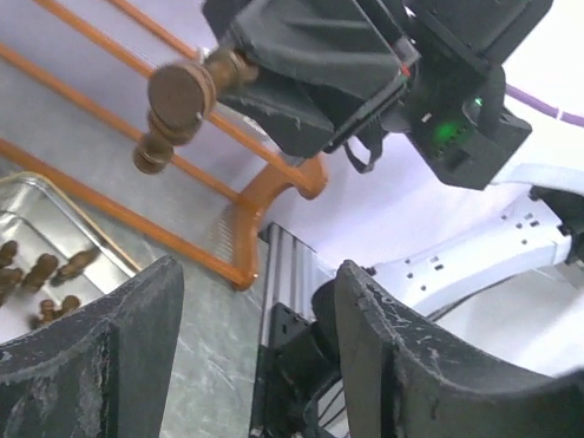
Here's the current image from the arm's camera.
Operator: Depth check: which is nearer the camera, the surface at [493, 377] or the surface at [312, 274]?
Robot: The surface at [493, 377].
Operator: Which one is more distant from the lens: the surface at [118, 233] or the surface at [264, 53]?
Robot: The surface at [118, 233].
Operator: depth from camera for the surface at [292, 191]
Give it in meters.
Robot: 0.799m.
Operator: how far away is the surface at [531, 119] from the camera in this shot
Give it in meters.
Robot: 0.372m.
